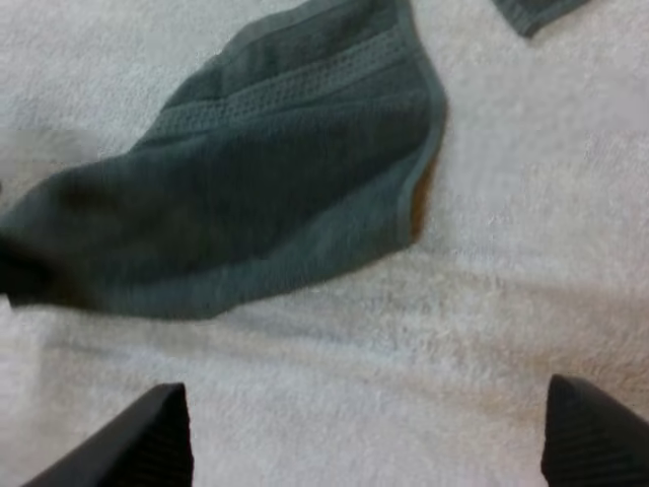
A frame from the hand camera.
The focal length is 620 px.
Q1. What's the distance between the surface at (377, 195) and the surface at (303, 240)? Give it in centimetres. Leave out the unit.
A1. 5.8

Q2. Depth of the surface at (27, 195) from the viewer? Give it in centimetres. Leave out the unit.
A2. 46.2

Q3. What's the range from the camera to the surface at (51, 214)? Give it in centimetres. Leave out the unit.
A3. 44.3

Q4. Camera distance of the surface at (377, 195)? Give it in centimetres. Leave out the unit.
A4. 39.6

Q5. The surface at (575, 288) — depth? Give it in centimetres. Leave out the unit.
A5. 36.0

Q6. Would the surface at (352, 356) be more than 20cm from the camera in this shot?
A6. yep

Q7. Estimate how far from the lens the surface at (303, 240) is. Give it in centimetres. Leave out the unit.
A7. 41.1

